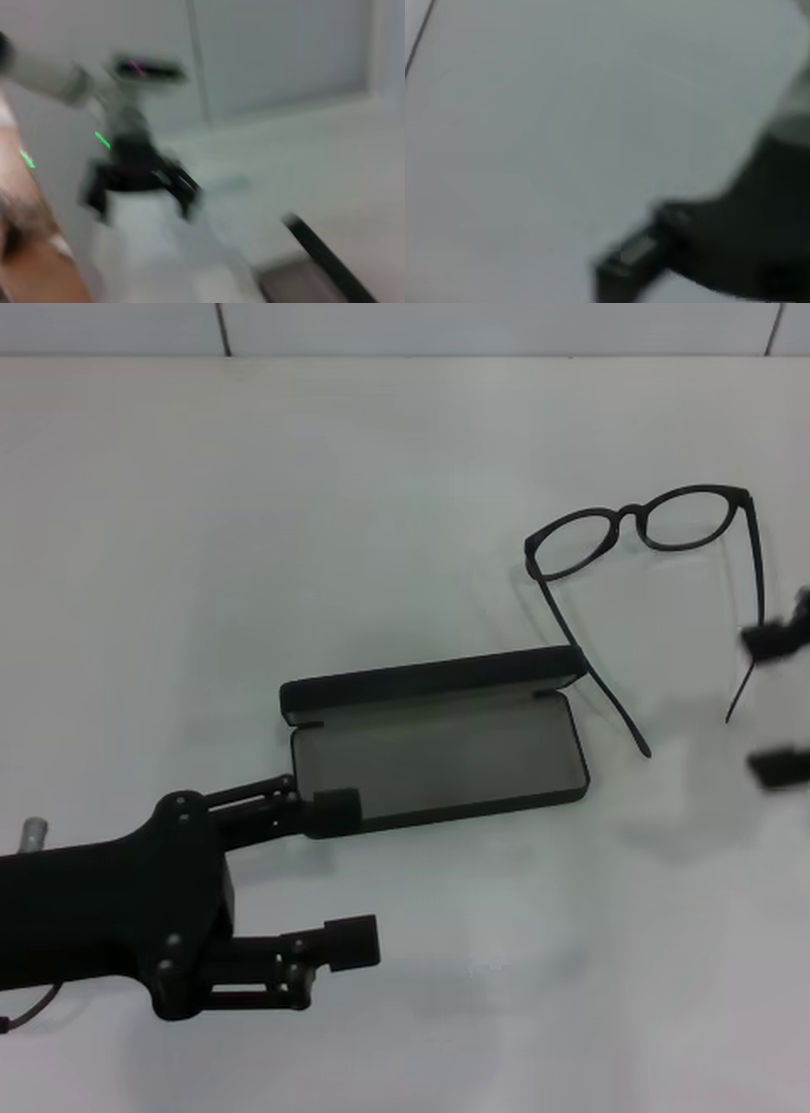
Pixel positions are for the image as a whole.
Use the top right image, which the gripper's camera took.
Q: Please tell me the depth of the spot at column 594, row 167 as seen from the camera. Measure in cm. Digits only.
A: 88.9
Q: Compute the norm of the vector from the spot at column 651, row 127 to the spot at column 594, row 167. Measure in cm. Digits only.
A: 6.5
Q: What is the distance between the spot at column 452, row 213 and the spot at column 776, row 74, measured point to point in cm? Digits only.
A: 32.9
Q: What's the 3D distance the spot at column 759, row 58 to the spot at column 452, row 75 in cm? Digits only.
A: 29.0
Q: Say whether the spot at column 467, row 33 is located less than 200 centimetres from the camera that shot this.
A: yes
